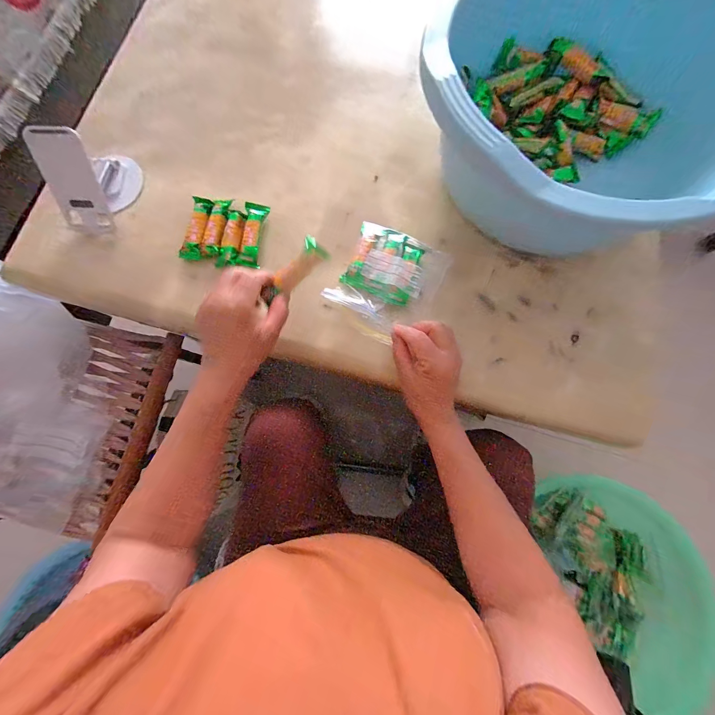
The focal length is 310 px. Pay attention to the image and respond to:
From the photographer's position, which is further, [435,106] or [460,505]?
[460,505]

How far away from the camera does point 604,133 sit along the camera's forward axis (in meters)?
0.428

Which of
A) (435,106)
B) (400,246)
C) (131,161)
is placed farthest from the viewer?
(131,161)

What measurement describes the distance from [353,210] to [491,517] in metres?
0.435

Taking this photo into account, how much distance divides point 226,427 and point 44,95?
1164 millimetres

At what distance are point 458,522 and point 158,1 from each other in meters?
0.936

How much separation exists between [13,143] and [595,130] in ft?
4.143

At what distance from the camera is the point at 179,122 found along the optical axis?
1.636 feet

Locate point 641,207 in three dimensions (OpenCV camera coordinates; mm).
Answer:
(262, -138, 287)

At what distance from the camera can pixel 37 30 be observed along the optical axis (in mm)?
777

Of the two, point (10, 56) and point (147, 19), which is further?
point (10, 56)

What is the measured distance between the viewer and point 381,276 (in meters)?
0.401

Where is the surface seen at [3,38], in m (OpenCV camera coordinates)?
(-0.813, -0.733, 0.715)

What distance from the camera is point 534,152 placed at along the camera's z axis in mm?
384

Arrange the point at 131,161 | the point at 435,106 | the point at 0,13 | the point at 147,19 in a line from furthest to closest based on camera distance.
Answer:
the point at 0,13, the point at 147,19, the point at 131,161, the point at 435,106

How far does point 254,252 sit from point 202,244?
0.069m

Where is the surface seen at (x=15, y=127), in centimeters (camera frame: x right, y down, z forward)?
(-86.6, -58.2, 78.9)

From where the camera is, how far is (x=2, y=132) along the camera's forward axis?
783 mm

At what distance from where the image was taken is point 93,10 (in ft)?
2.854

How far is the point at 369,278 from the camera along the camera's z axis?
402 millimetres

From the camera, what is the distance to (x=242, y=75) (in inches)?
20.55

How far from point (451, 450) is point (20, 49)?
1.316 meters
